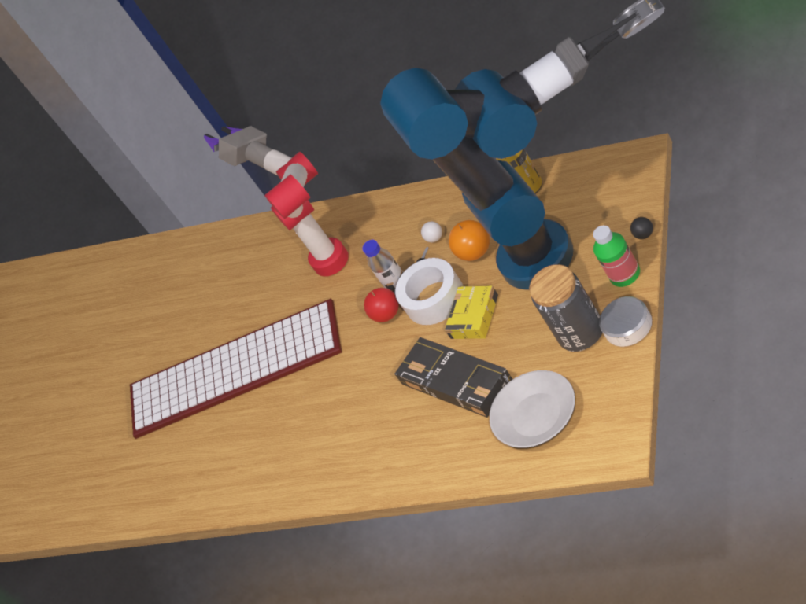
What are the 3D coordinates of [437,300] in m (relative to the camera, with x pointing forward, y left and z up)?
(3.372, -0.061, 0.002)

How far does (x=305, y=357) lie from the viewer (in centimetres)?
347.2

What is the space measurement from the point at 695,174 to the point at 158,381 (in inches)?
56.50

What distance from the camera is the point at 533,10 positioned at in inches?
193.95

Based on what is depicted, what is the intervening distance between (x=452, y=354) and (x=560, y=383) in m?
0.22

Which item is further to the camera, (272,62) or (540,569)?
(272,62)

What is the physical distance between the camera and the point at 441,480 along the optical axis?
319.2 cm

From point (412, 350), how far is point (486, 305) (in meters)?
0.15

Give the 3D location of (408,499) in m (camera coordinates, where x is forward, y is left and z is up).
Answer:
(3.197, -0.009, -0.334)

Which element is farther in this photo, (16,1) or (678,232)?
(678,232)

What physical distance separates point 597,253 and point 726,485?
819mm

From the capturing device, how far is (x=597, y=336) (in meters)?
3.21

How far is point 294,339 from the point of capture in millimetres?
3510

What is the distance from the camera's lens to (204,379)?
11.656 ft

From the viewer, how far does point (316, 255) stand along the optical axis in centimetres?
356.7

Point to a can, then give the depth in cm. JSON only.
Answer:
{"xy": [641, 17], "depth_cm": 310.7}

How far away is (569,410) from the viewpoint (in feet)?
10.30

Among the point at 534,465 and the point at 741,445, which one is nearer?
the point at 534,465
